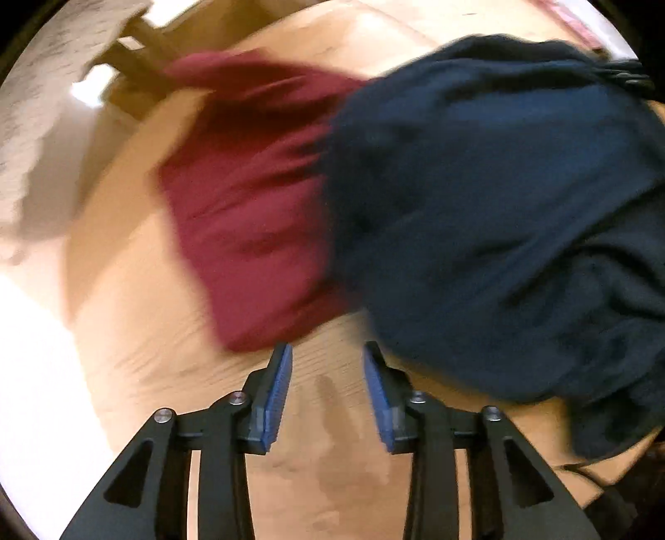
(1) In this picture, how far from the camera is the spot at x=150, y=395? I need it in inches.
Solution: 7.2
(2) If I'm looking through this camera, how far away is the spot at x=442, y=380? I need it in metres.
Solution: 0.121
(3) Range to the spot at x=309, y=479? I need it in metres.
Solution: 0.138
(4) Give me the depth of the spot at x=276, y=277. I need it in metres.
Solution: 0.151
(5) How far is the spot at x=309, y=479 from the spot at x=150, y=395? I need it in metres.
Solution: 0.168
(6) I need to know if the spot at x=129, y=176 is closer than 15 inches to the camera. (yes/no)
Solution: yes
